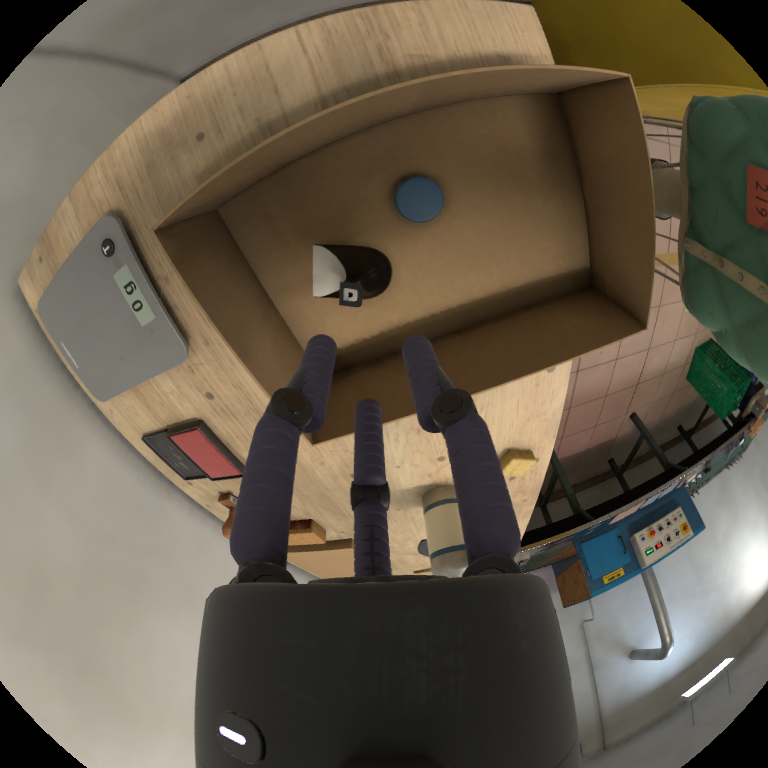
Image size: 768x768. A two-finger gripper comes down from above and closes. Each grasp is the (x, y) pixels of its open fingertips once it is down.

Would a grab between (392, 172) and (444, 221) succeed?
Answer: Yes

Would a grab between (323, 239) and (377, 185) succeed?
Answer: No

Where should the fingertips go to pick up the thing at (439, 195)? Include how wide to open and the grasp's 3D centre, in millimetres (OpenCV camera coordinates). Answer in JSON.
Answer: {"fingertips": [[406, 233], [428, 164]], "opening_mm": 55, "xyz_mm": [24, -132, 180]}

